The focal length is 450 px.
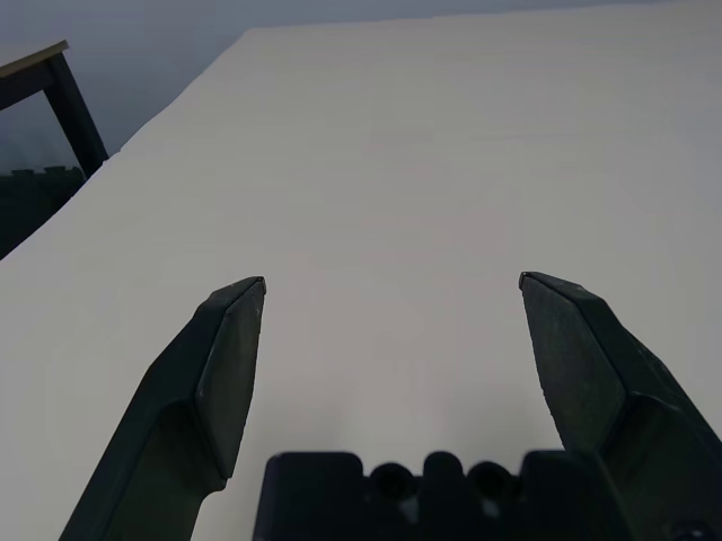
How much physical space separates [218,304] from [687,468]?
9.0cm

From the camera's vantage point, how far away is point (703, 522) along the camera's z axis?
64 mm

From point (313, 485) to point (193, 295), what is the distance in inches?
8.18

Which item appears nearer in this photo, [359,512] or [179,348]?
[359,512]

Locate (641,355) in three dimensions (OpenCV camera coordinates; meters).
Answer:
(0.051, 0.016, 0.082)

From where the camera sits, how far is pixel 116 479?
62 mm

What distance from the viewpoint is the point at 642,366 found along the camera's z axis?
3.12 inches

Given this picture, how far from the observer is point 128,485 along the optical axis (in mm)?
62

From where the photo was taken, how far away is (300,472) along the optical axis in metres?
0.064

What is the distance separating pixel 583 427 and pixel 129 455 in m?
0.082

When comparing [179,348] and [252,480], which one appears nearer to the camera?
[179,348]

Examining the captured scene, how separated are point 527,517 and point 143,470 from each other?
55 mm

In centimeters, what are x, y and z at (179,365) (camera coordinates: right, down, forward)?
(-3.3, 1.7, 8.0)

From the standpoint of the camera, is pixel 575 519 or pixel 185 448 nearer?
pixel 575 519

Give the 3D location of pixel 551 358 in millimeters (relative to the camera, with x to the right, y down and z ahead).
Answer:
(44, 21, 105)

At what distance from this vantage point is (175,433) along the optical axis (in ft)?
0.245

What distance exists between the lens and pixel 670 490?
70 mm

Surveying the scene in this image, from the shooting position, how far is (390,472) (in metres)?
0.064

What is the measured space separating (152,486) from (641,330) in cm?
22.8

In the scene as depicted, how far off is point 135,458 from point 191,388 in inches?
0.55

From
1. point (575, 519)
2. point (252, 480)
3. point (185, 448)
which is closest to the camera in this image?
point (575, 519)

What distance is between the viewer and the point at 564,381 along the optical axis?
9.7 centimetres

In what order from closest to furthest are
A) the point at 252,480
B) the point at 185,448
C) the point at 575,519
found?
the point at 575,519
the point at 185,448
the point at 252,480
